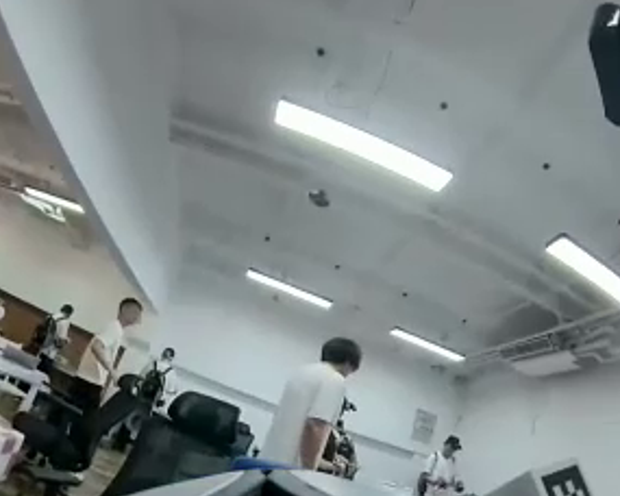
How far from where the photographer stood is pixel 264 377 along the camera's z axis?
4.799 metres

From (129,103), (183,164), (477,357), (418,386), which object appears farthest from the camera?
(418,386)

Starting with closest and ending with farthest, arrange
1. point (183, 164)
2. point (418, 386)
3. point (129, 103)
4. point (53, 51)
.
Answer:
point (53, 51) < point (129, 103) < point (183, 164) < point (418, 386)

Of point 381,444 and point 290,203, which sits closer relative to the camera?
point 290,203

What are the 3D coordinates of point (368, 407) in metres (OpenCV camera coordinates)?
(1.035, 2.612, 5.017)

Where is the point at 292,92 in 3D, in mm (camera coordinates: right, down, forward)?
(-132, -1410, 2924)

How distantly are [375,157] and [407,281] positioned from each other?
8.865 ft

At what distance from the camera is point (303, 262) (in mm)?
4780

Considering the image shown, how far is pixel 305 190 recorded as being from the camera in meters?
3.440

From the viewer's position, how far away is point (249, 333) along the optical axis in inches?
199.24

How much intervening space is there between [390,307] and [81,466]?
455.1 centimetres

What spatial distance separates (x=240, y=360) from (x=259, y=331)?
565 millimetres

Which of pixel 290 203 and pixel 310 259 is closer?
pixel 290 203

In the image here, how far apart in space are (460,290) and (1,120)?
695.2 centimetres

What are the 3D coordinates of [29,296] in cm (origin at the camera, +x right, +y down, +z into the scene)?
(-458.5, 62.7, 422.1)

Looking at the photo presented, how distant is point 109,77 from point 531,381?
20.620 ft

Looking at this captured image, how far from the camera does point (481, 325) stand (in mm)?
4757

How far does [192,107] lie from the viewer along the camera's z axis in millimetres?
3258

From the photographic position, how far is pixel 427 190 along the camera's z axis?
3.375m

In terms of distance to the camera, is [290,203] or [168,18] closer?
[168,18]

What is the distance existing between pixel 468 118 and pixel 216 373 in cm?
454.3

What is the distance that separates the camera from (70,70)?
166.0cm

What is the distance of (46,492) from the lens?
27.47 inches
